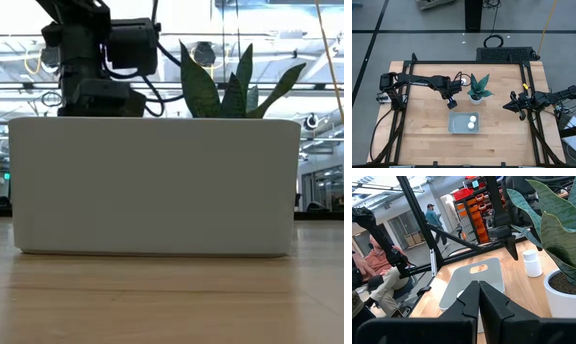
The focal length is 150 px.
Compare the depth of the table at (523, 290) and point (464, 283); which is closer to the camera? I'd say the table at (523, 290).
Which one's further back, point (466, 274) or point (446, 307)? My answer is point (466, 274).
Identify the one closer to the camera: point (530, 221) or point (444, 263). Point (530, 221) is in front.
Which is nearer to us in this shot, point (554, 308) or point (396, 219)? Point (554, 308) sits closer.
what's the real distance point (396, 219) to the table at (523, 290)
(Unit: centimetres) Roughly 489.7 cm in a straight line.
